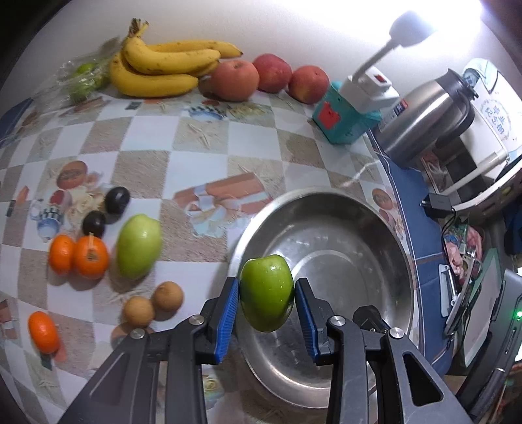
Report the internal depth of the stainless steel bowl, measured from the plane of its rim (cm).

3

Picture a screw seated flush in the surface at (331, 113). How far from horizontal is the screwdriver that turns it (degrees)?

3

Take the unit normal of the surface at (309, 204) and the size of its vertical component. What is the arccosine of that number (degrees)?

53

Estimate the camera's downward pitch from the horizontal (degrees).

60

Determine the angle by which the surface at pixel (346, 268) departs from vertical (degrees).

90

